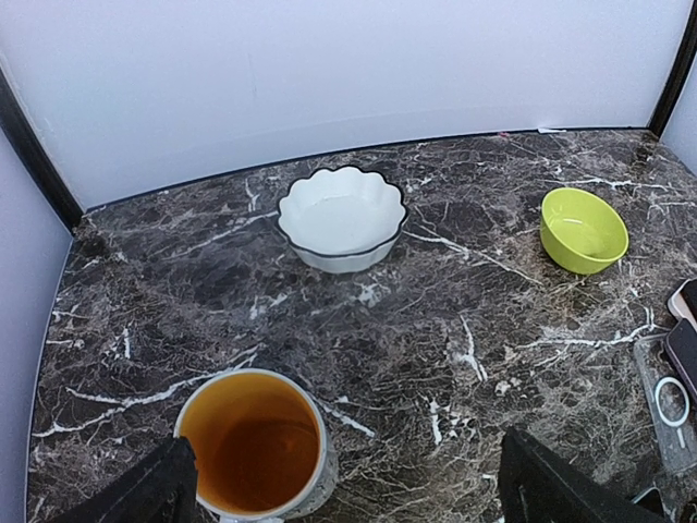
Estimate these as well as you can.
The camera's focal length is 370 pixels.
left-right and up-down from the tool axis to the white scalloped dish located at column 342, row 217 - Left 0.1 centimeters; down 4.0 centimeters.
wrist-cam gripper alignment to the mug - Left 6.1 centimeters; down 16.9 centimeters.
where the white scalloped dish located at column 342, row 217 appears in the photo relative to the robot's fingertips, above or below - Above.
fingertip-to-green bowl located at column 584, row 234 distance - 42.6 centimeters.
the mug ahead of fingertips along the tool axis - 11.4 centimeters.
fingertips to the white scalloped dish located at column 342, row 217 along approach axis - 35.5 centimeters.
